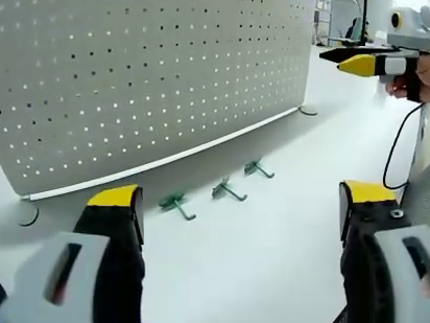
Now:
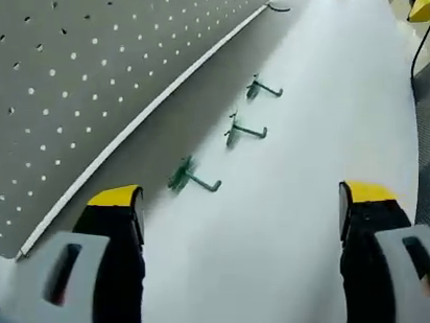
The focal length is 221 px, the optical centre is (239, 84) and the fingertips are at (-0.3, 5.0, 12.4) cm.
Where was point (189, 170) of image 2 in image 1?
[178, 202]
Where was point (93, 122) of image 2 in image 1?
[114, 152]
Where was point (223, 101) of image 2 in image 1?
[223, 170]
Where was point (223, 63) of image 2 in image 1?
[238, 145]
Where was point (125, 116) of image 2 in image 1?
[139, 159]
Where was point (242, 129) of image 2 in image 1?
[229, 190]
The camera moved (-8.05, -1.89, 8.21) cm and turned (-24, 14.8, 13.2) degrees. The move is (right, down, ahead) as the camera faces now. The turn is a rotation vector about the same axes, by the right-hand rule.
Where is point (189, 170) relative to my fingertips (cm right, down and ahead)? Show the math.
Same point in image 1: (178, 202)
Lens distortion: too large to triangulate
Depth by eye ~ 21.5 cm
Right of the camera ~ -5.2 cm
Down from the camera ~ 9.0 cm
From the fingertips = (right, down, depth) - fingertips = (-5.2, 9.0, 21.5) - (-0.3, 5.0, 12.4) = (-4.9, 4.0, 9.1) cm
Between the fingers? no
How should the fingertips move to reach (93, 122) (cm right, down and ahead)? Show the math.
Same point in image 1: (114, 152)
Lens distortion: too large to triangulate
Depth by eye ~ 19.4 cm
Right of the camera ~ -15.4 cm
Down from the camera ~ 4.0 cm
From the fingertips = (right, down, depth) - fingertips = (-15.4, 4.0, 19.4) - (-0.3, 5.0, 12.4) = (-15.1, -1.0, 7.0) cm
Between the fingers? no
